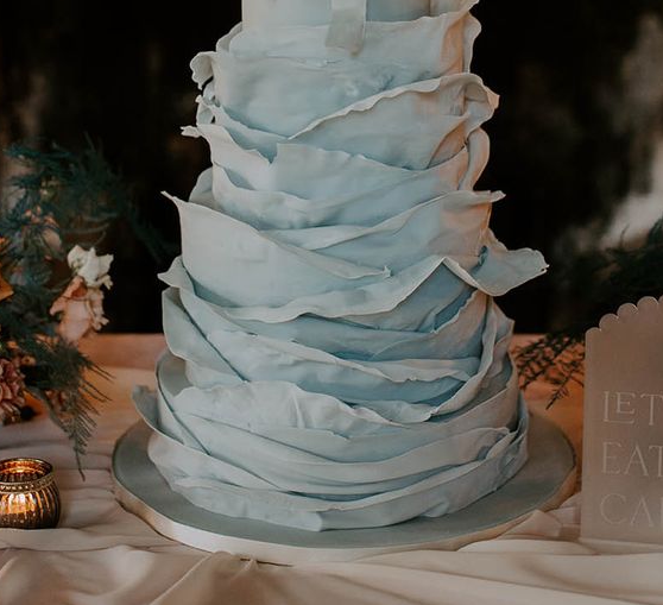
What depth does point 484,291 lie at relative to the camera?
3.12ft

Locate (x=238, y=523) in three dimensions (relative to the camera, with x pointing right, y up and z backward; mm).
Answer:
(-77, -182, -903)

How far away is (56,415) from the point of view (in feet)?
3.44

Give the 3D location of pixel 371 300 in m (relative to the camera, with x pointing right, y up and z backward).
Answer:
(0.03, 0.00, -0.88)

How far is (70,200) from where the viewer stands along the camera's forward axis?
1184mm

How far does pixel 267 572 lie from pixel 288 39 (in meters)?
0.43

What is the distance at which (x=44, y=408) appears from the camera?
123cm

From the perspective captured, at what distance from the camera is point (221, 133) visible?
2.98ft

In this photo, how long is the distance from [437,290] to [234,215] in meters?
0.19

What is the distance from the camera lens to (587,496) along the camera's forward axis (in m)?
0.89

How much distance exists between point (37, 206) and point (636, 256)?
0.66m

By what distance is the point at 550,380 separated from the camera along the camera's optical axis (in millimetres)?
1189

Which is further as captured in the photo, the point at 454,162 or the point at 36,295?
the point at 36,295

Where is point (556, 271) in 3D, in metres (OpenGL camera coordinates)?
(0.46, 0.06, -2.24)

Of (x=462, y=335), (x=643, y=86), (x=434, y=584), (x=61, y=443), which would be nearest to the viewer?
(x=434, y=584)

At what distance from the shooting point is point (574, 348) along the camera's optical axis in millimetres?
1274

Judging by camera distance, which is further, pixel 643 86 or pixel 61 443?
pixel 643 86

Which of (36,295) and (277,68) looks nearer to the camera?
(277,68)

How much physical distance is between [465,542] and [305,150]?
342 mm

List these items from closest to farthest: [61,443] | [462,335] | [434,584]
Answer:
[434,584] < [462,335] < [61,443]

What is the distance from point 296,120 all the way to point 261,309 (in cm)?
16

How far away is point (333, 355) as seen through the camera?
34.7 inches

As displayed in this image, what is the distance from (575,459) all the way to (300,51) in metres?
0.47
